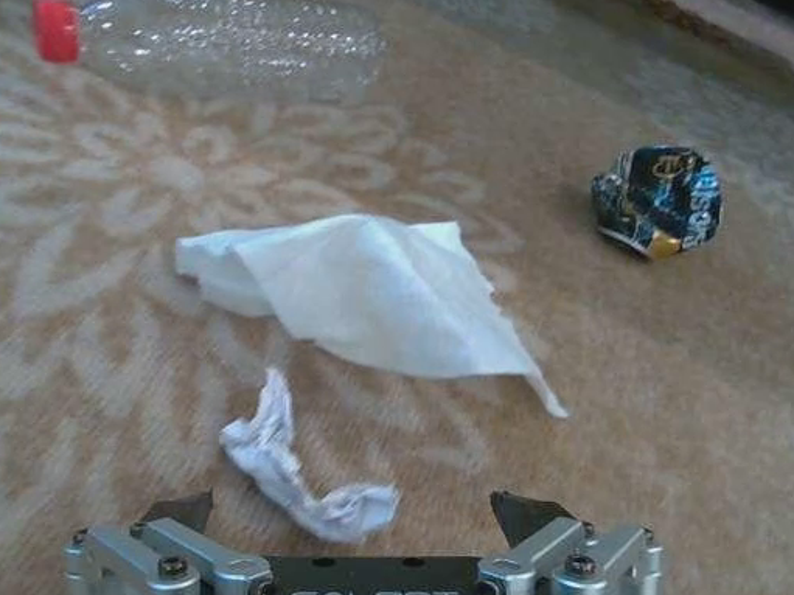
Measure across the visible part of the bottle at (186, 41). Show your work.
Physical size ≈ 23.2 cm
Edge pixels: (36, 36), (383, 49)
Size in pixels = √((383 − 36)² + (49 − 36)²) = 347 px
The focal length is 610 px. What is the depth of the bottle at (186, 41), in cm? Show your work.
Distance = focal length × physical size / size in pixels = 610 × 23.2 / 347 = 40.8 cm
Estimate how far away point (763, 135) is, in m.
0.763
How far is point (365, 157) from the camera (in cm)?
42.4
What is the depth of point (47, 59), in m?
0.345
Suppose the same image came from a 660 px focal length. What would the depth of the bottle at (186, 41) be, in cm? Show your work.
Distance = focal length × physical size / size in pixels = 660 × 23.2 / 347 = 44.1 cm
